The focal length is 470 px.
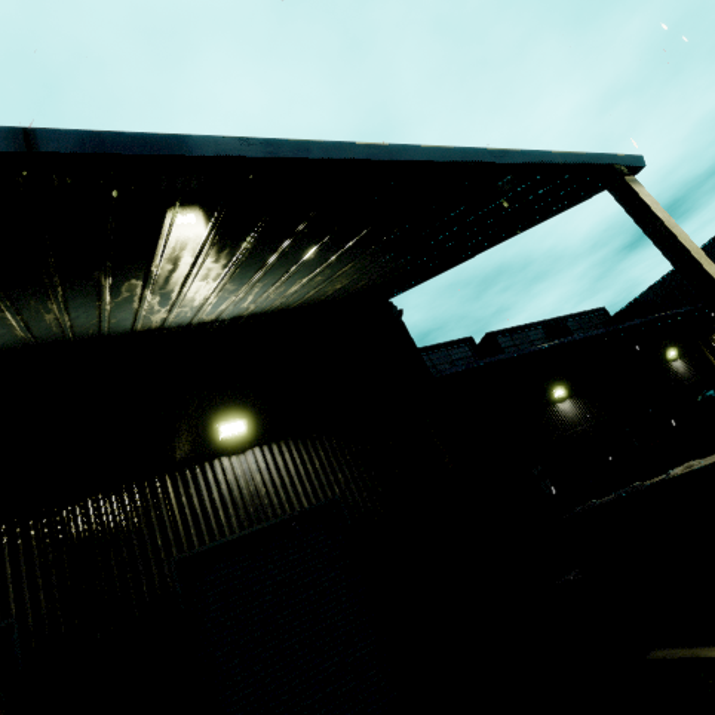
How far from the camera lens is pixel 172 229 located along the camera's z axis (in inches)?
169

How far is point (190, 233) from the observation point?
14.7 ft

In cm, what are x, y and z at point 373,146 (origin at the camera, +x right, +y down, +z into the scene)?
(13, -184, 412)

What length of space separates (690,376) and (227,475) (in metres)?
26.3

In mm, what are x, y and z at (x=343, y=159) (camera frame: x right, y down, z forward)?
(-118, -1646, 3933)

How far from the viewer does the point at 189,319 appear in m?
8.19

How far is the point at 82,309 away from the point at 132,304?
0.60 meters

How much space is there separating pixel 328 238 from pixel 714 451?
49.9 feet

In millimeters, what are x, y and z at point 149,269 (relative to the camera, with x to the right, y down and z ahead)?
(-2279, -966, 5188)

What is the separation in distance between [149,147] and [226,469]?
20.5 ft

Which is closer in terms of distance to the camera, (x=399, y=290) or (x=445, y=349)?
(x=399, y=290)

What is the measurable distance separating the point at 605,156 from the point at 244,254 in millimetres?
4539

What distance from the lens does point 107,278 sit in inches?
203

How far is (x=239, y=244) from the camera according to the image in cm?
510

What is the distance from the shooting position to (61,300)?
5.51 meters

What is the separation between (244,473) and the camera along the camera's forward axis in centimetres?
845

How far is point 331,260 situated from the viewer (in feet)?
21.8

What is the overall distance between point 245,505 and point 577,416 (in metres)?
17.1

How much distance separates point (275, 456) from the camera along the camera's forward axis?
347 inches
